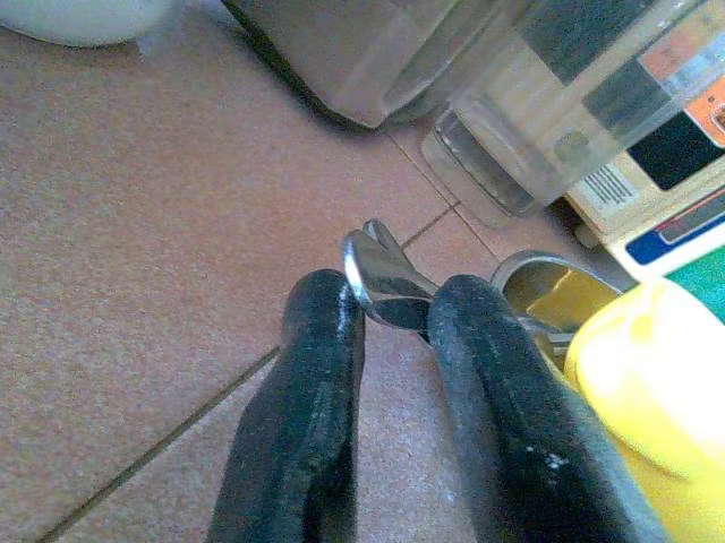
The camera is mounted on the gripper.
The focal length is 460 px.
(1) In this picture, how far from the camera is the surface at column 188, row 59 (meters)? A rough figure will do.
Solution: About 0.18 m from the camera.
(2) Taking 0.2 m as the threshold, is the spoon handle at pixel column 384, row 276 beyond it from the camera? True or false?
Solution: false
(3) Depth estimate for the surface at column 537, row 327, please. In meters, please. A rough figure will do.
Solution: Maybe 0.17 m.
